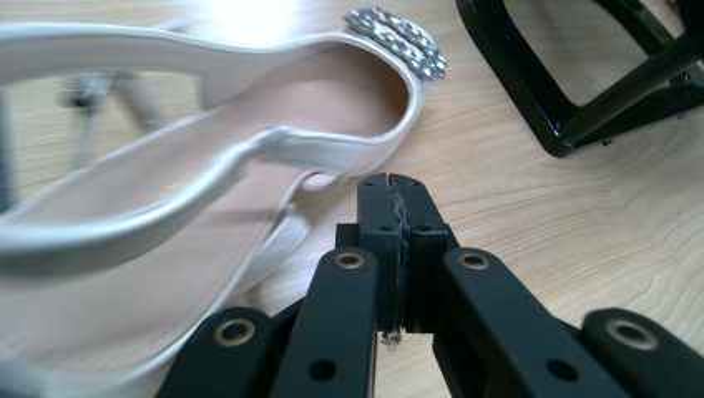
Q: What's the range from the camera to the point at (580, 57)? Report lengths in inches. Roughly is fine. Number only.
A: 13
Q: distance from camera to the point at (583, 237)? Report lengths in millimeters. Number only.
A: 228
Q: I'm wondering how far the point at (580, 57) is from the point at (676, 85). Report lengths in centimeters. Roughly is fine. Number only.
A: 10
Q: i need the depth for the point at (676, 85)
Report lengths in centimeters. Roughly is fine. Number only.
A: 34
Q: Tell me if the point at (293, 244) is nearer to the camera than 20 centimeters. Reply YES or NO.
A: YES.
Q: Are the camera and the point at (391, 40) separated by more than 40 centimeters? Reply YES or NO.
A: NO.
